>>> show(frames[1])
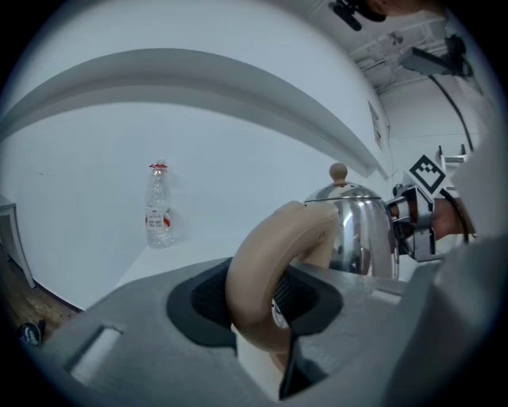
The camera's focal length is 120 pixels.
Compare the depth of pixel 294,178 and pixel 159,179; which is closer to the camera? Pixel 159,179.
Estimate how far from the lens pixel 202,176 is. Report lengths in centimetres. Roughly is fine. 44 cm.
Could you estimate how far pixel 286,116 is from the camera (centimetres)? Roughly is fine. 56 cm.
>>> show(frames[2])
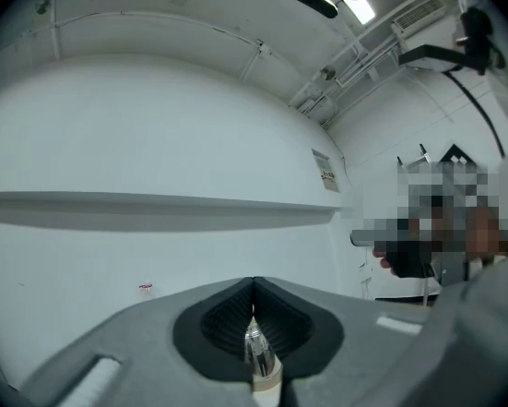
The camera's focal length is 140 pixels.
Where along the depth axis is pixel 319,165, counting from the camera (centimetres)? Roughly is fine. 164 cm.
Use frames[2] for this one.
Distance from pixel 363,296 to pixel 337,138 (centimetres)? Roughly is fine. 258 cm.
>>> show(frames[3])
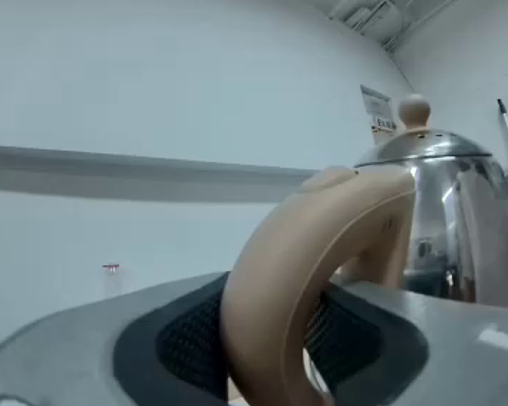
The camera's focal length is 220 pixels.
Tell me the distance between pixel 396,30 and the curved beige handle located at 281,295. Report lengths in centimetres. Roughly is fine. 300 cm.
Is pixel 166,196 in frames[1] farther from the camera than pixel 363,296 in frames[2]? No.
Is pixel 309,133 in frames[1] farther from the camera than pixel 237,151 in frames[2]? No.
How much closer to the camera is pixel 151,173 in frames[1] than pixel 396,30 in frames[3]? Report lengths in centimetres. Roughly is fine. 133 cm.
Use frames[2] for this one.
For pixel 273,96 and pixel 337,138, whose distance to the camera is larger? Pixel 337,138.
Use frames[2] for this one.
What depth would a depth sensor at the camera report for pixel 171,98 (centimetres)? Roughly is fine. 81 cm.
